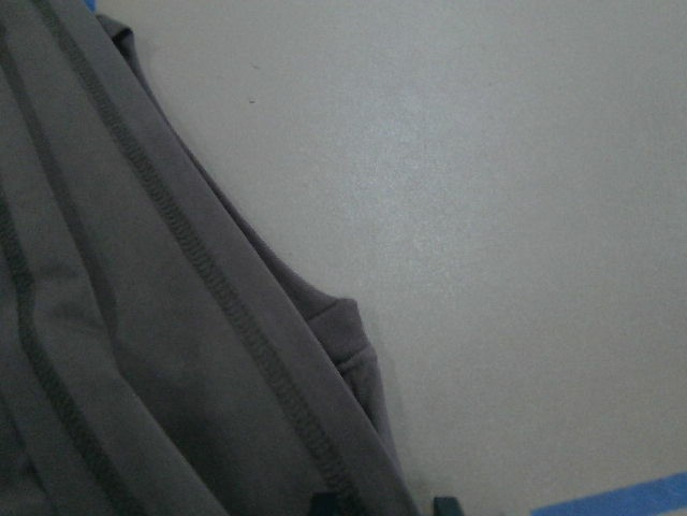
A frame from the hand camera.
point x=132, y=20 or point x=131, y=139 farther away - Point x=132, y=20
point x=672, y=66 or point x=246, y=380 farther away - Point x=672, y=66
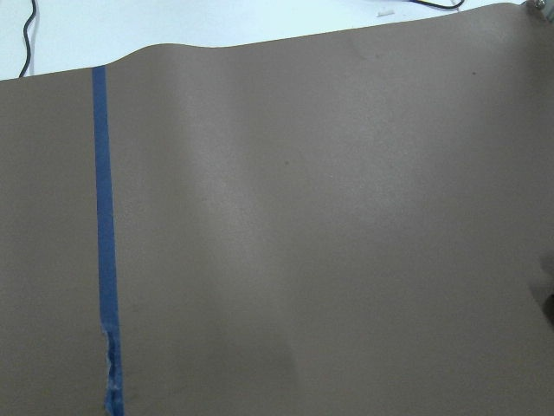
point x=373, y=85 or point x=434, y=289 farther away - Point x=373, y=85
